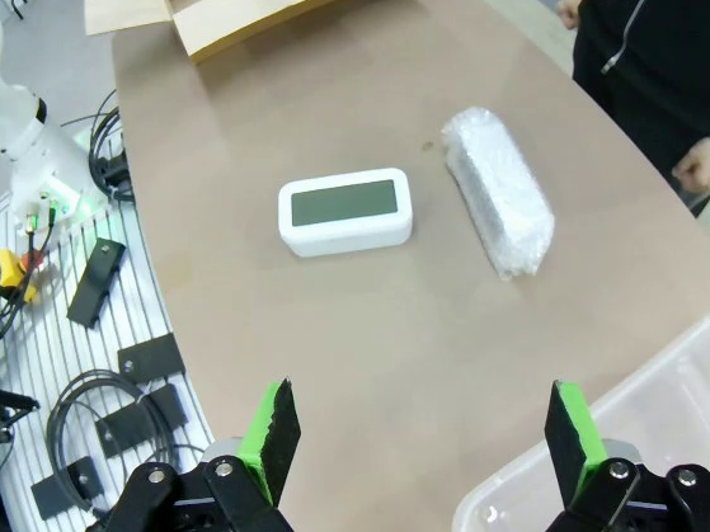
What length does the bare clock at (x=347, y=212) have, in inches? 4.8
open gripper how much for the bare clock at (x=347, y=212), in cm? 7.3
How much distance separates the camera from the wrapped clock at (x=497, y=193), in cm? 37.5
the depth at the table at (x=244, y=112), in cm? 54.4
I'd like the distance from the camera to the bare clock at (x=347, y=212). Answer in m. 0.417
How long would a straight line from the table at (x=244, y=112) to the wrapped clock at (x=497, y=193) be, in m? 0.345
